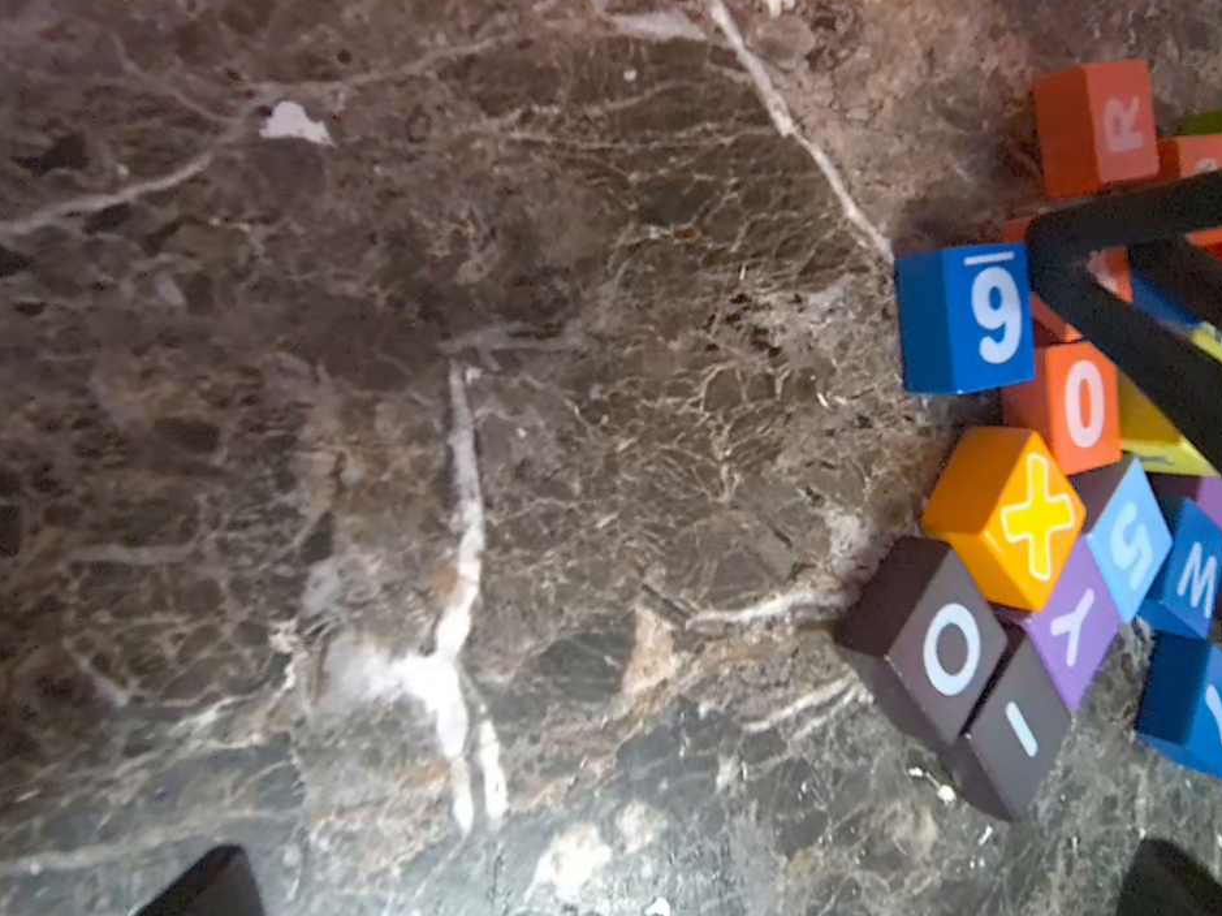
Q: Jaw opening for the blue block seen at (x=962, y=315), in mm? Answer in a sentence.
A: A grasp on the blue block seen at (x=962, y=315) requires a jaw opening of about 31 millimetres.
